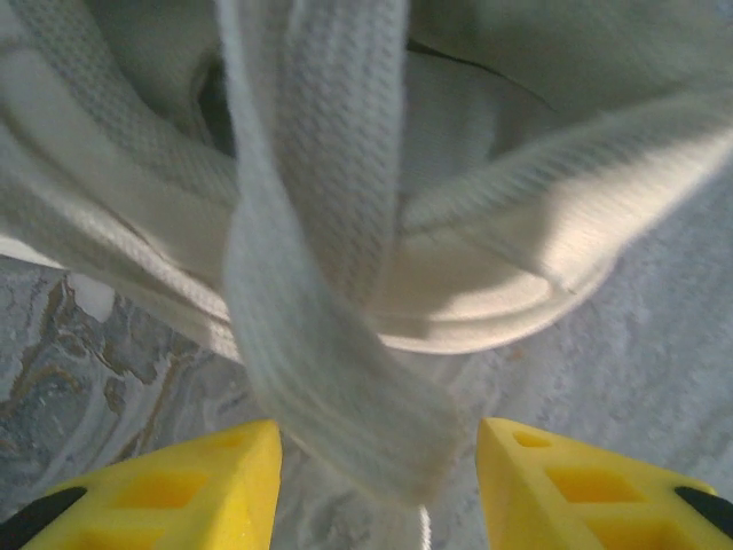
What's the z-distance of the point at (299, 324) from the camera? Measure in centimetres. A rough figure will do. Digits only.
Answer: 6
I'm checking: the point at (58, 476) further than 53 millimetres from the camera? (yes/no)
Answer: yes
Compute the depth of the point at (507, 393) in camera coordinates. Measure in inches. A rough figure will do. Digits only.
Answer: 5
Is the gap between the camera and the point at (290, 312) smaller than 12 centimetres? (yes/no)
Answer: yes
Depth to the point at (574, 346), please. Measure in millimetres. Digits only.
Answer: 134
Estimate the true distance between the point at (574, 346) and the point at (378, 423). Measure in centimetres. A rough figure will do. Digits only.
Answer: 9
